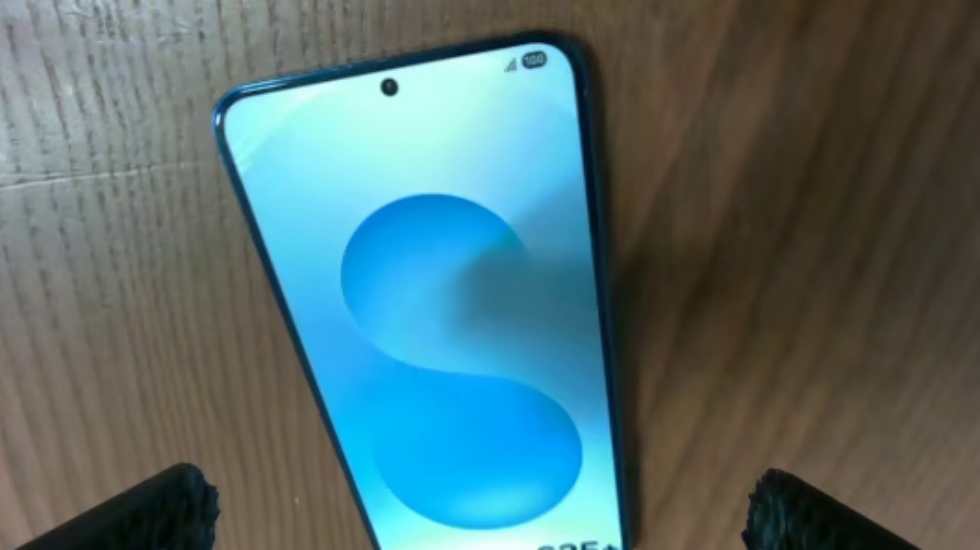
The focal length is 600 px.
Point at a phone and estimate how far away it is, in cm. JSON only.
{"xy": [412, 160], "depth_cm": 12.6}
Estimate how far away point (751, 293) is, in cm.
14.8
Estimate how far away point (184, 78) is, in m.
0.124
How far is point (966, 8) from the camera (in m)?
0.118
